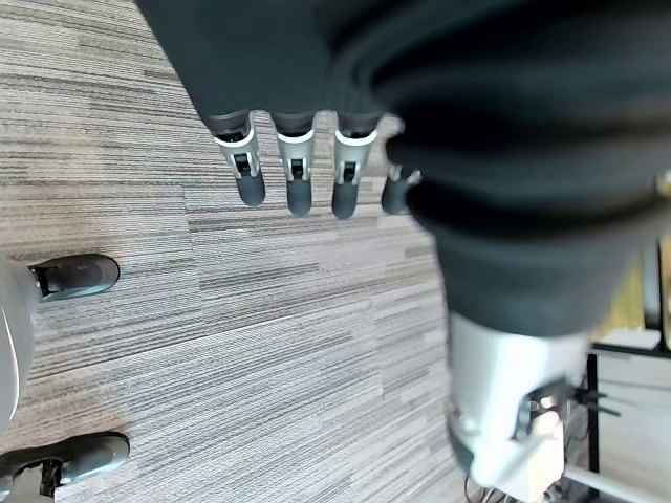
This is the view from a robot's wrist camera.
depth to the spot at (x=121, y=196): 0.512 m
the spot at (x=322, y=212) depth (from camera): 0.724 m
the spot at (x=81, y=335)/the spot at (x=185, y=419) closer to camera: the spot at (x=81, y=335)
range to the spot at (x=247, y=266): 0.630 m
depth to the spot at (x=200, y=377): 0.586 m
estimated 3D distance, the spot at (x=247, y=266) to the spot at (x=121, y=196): 0.229 m
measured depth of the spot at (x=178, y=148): 0.552 m
